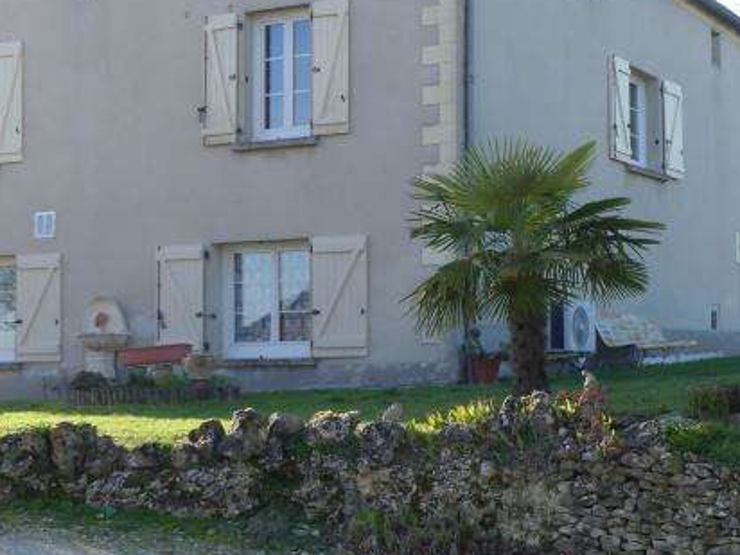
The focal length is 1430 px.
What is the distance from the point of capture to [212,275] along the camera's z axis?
17.1 metres

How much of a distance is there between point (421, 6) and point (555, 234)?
5990 millimetres

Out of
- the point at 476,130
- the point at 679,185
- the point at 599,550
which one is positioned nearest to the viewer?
the point at 599,550

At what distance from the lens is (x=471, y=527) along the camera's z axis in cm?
861

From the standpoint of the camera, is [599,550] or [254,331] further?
[254,331]

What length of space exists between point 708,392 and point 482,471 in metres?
1.52

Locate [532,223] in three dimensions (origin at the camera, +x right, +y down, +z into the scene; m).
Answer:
(1.17, -0.39, 10.29)

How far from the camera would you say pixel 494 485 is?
8.70m

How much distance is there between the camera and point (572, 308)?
16.3 meters

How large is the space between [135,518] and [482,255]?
9.90 ft

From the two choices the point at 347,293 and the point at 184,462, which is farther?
the point at 347,293

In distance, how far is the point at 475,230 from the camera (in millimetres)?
10332

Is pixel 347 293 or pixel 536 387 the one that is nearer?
pixel 536 387

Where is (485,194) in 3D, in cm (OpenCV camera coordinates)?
(84, -60, 1038)

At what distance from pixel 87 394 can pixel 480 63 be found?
5668 millimetres

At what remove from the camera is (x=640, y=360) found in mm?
17281

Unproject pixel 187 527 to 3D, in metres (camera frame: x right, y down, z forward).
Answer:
(-1.20, 1.64, 9.42)

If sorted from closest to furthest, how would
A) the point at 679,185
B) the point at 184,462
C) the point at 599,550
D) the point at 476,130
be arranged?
the point at 599,550 → the point at 184,462 → the point at 476,130 → the point at 679,185

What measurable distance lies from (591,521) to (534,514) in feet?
1.22

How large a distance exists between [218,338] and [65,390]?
6.37 ft

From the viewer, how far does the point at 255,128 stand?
1702 cm

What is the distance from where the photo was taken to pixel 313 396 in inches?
568

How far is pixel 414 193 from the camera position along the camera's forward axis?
51.0 feet
